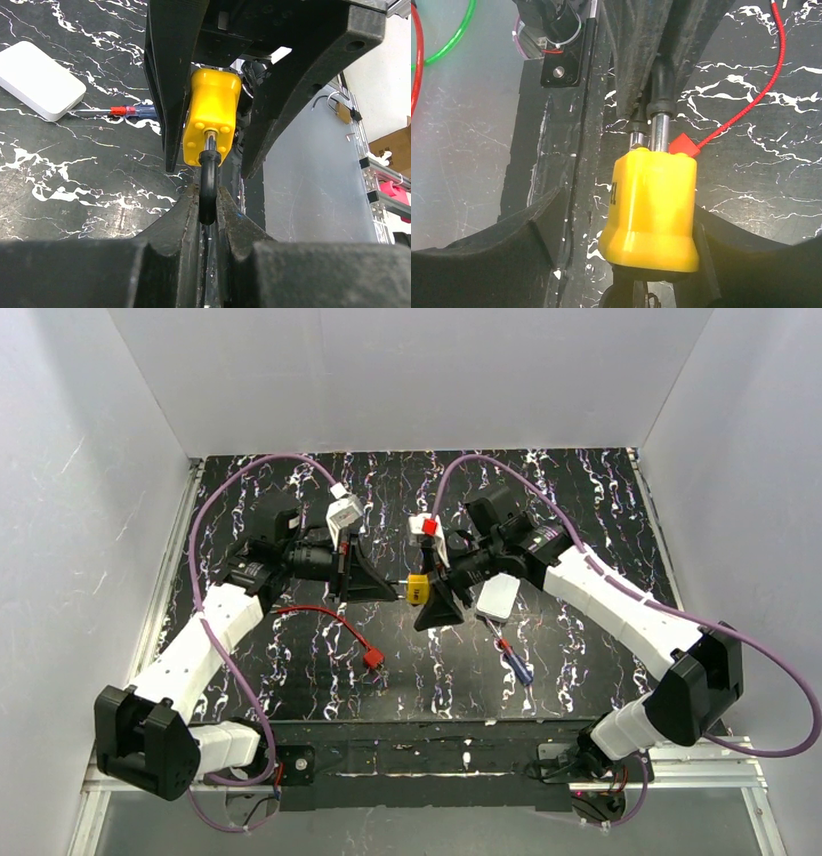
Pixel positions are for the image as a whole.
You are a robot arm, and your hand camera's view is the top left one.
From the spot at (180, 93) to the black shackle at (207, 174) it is 4.5 cm.
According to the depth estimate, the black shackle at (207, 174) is 12.5 cm from the camera.
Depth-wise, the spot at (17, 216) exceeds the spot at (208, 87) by 17.3 cm.
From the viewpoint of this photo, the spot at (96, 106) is 42.6 cm away.
